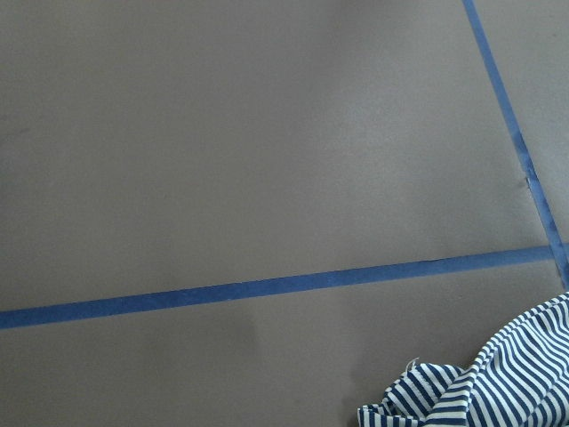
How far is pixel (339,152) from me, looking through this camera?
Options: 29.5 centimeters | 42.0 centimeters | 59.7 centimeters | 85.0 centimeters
29.5 centimeters
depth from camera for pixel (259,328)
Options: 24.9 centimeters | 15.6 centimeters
24.9 centimeters
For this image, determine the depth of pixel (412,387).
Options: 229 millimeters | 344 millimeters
229 millimeters
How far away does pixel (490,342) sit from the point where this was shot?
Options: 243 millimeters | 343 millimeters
243 millimeters
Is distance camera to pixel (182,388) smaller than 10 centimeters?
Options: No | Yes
No
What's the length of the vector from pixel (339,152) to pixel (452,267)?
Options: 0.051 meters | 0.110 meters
0.110 meters
